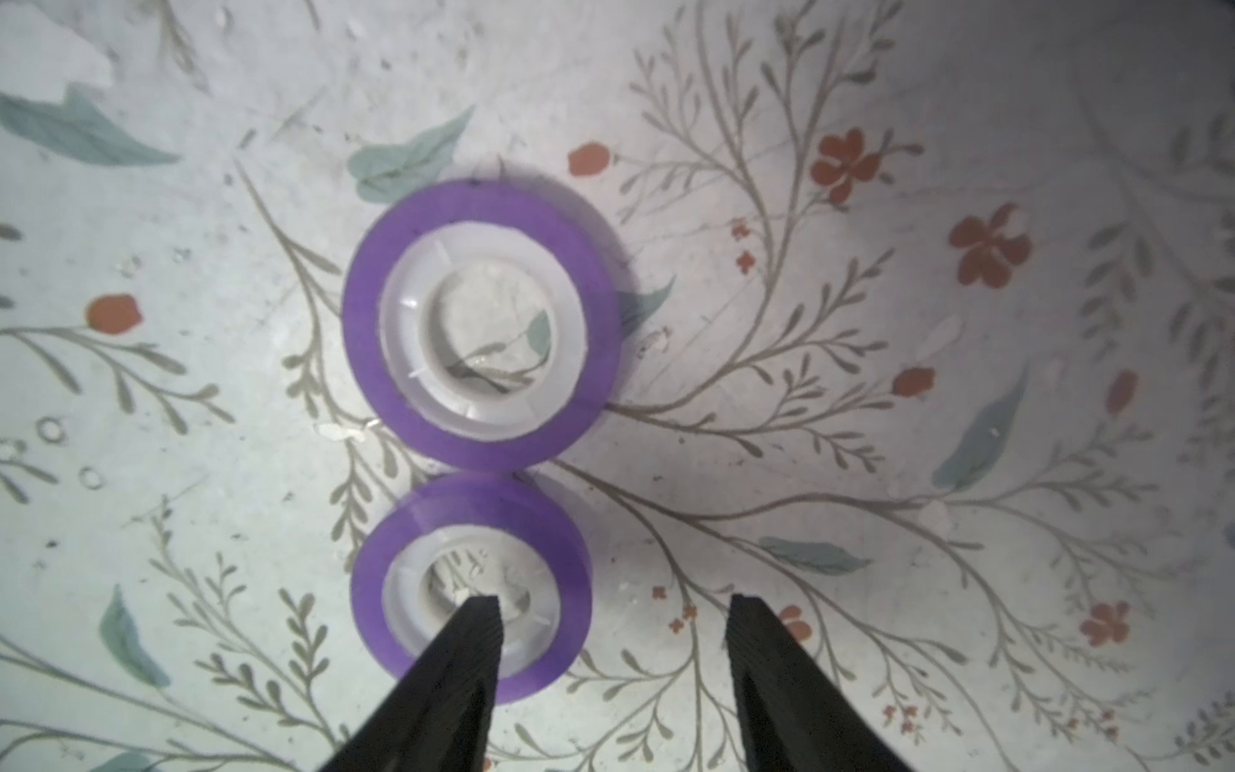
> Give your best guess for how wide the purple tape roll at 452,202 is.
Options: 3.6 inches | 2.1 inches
2.1 inches
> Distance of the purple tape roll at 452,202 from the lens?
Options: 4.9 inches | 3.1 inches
3.1 inches
